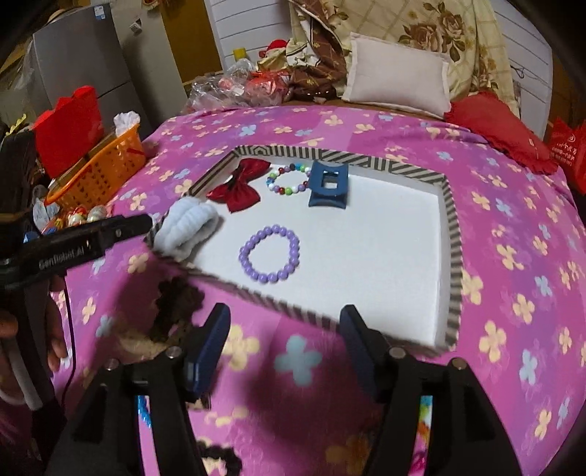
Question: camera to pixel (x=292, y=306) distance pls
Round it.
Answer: roughly 16 cm

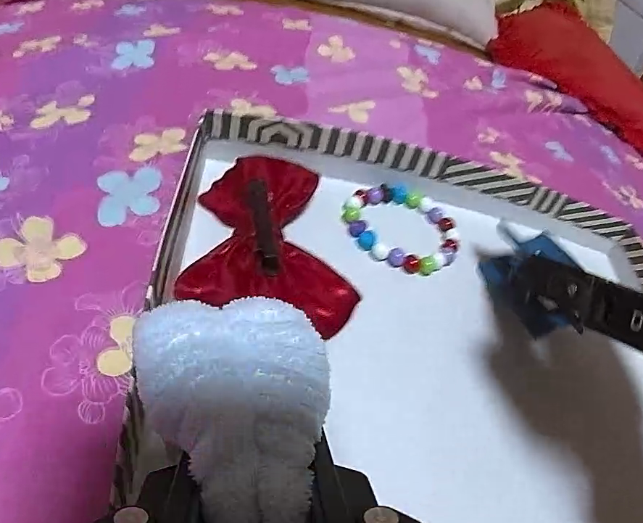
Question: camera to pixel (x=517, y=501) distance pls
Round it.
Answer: roughly 17 cm

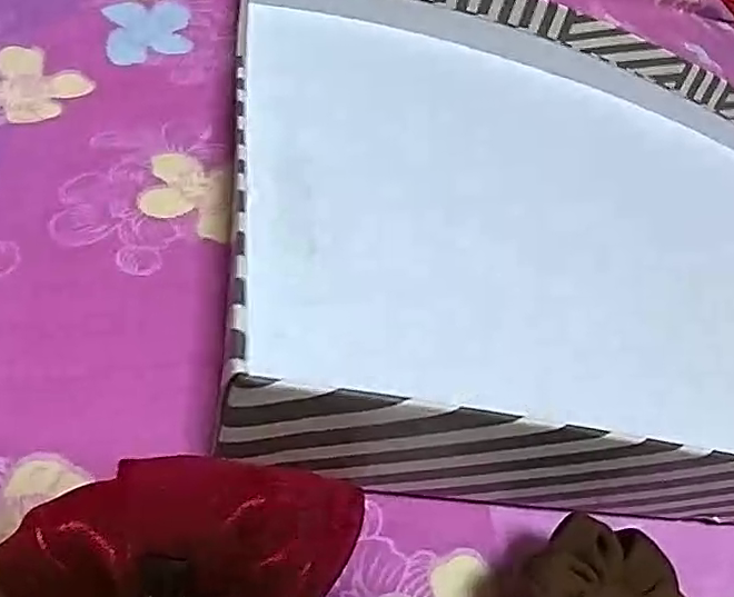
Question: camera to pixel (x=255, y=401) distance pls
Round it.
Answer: roughly 11 cm

